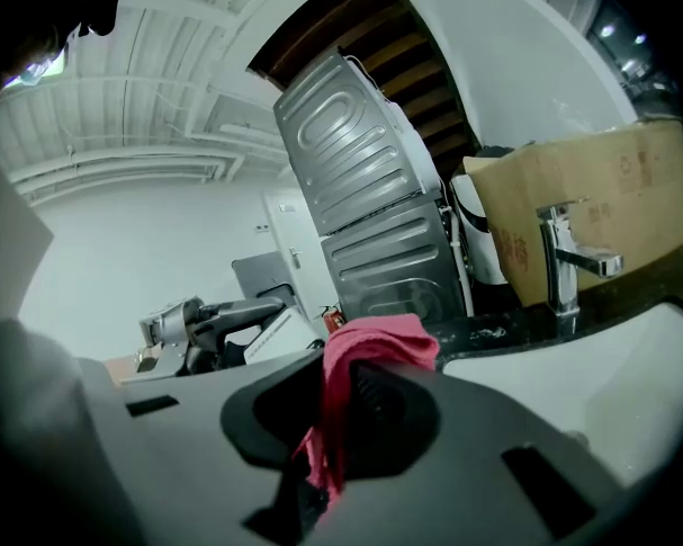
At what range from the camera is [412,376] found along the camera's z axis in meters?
0.07

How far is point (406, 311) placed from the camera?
24.51 inches

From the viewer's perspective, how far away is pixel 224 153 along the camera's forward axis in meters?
1.38

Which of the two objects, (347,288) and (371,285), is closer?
(371,285)

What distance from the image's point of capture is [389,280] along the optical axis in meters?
0.63

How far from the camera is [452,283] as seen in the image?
1.677 ft

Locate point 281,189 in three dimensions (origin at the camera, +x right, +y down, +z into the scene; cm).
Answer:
(-95.2, -133.4, 246.8)

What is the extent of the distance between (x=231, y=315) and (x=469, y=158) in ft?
2.93

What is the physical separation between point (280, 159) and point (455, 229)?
96.89 inches

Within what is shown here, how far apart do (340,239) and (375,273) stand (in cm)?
20.1

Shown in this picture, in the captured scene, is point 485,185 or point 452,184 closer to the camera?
point 485,185

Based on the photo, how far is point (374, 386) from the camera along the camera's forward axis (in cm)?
7.8

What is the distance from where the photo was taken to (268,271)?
185.4 centimetres

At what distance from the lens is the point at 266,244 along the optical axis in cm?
211.3

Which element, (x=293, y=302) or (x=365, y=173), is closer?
(x=365, y=173)

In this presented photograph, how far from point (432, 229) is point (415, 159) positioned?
0.24 metres

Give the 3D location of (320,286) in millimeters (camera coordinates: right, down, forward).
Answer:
(-336, 212, 2638)
